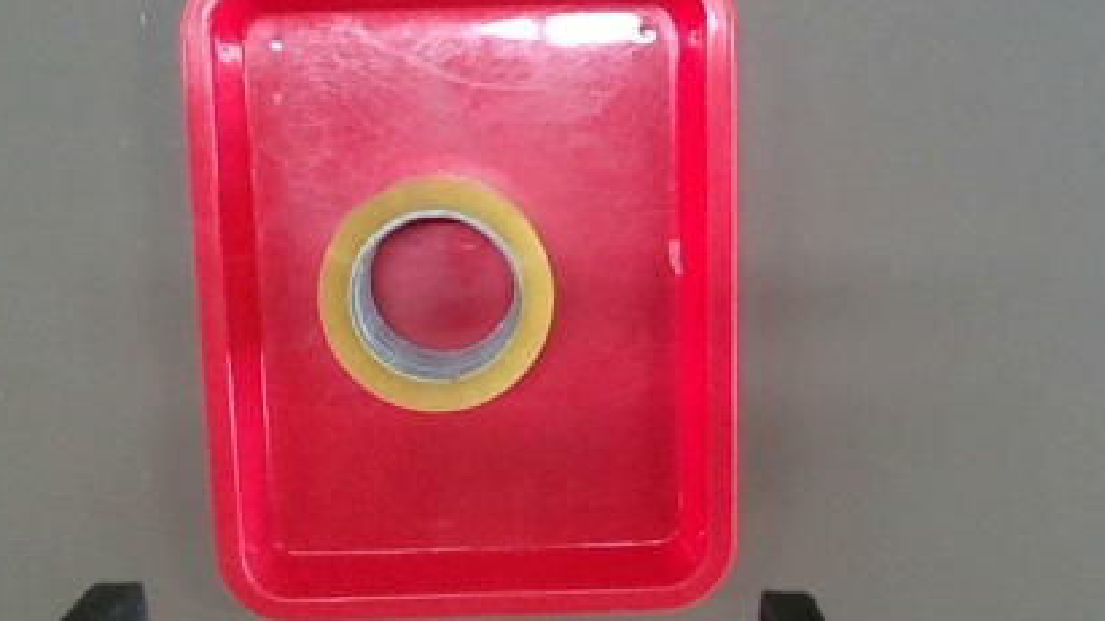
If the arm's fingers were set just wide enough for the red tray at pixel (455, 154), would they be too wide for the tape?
Yes.
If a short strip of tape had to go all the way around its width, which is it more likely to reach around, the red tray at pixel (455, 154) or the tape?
The tape.
